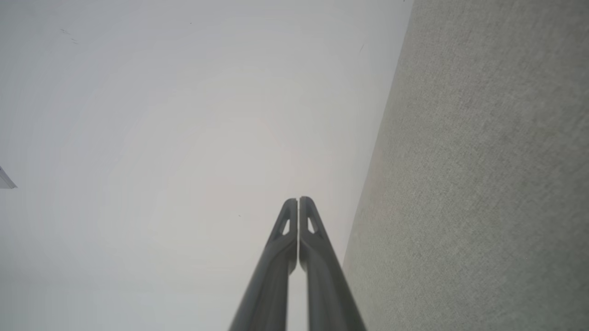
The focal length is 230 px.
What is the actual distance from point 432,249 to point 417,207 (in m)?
0.045

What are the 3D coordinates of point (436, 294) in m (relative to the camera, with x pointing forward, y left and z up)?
(0.202, -0.131, -0.118)

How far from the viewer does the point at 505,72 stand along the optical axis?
5.46 inches

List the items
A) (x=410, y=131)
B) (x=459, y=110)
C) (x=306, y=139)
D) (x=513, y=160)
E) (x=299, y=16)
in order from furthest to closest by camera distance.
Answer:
(x=306, y=139), (x=299, y=16), (x=410, y=131), (x=459, y=110), (x=513, y=160)

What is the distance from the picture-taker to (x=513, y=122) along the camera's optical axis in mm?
133

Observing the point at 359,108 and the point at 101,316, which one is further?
the point at 101,316

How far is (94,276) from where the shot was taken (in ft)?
2.441

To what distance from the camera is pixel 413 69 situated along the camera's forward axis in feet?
0.876

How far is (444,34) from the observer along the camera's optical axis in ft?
0.681

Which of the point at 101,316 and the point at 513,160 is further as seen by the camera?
the point at 101,316

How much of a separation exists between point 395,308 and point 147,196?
0.632 metres

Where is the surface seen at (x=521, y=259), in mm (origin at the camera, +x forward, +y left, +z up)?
(127, -135, -56)

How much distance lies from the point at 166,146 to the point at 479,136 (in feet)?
1.944

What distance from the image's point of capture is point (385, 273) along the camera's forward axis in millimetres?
318

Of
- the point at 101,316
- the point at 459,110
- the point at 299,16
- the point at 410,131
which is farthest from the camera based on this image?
the point at 101,316

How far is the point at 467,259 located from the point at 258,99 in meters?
0.464

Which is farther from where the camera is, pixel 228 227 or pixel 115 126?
pixel 228 227

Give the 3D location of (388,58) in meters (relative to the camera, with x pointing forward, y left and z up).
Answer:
(0.484, -0.206, 0.232)

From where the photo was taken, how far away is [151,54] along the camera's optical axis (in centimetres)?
45.1

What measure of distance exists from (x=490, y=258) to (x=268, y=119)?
46.5cm

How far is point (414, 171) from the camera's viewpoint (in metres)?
0.251

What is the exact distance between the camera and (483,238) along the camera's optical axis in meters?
0.154
